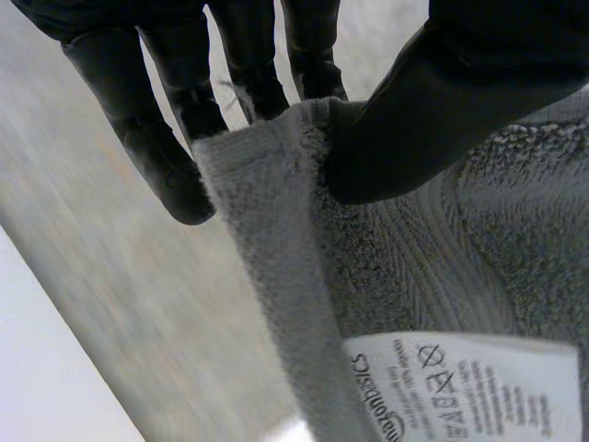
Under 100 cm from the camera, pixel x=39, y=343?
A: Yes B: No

A

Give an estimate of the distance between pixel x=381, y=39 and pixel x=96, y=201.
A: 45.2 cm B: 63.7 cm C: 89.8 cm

B

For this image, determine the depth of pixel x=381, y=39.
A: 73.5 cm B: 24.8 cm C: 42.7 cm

A

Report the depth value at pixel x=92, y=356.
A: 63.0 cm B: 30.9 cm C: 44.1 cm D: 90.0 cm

A

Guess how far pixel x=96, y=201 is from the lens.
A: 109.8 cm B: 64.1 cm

B

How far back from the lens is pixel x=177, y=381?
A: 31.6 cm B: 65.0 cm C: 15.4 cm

B

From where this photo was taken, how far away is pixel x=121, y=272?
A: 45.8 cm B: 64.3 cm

B

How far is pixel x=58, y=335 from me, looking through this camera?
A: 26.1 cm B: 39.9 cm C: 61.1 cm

C

